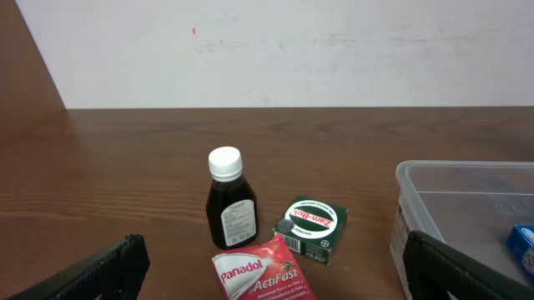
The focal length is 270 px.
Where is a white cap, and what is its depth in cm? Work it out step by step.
Location: (225, 162)
Edge pixels: (225, 147), (225, 181)
Size in pixels = 181 - 147 = 34 px
True size: about 3.3 cm
Depth = focal length * true size / size in pixels = 270 * 3.3 / 34 = 26.2 cm
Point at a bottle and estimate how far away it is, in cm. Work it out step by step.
Location: (230, 205)
Edge pixels: (208, 199), (254, 196)
Size in pixels = sqrt((254 - 208)^2 + (199 - 196)^2) = 46 px
True size: about 4.6 cm
Depth = focal length * true size / size in pixels = 270 * 4.6 / 46 = 27.0 cm
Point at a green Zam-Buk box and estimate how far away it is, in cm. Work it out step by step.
Location: (310, 226)
Edge pixels: (284, 215), (340, 237)
Size in pixels = sqrt((340 - 284)^2 + (237 - 215)^2) = 60 px
True size: about 6.2 cm
Depth = focal length * true size / size in pixels = 270 * 6.2 / 60 = 27.9 cm
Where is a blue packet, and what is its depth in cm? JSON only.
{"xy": [520, 242], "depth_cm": 25.6}
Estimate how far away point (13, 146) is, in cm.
50.9
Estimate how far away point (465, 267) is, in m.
0.068
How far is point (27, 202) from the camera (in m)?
0.371
